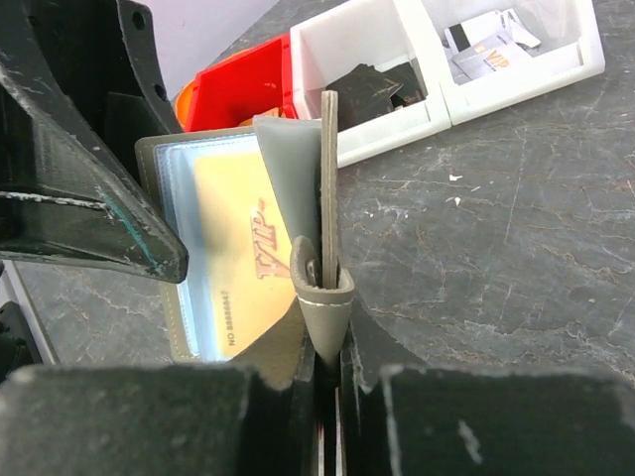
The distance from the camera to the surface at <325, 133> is 10 centimetres.
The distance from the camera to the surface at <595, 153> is 31 centimetres.
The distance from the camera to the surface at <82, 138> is 15 centimetres.
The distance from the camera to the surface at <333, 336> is 9 centimetres.
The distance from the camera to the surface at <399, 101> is 43 centimetres.
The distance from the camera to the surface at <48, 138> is 15 centimetres.
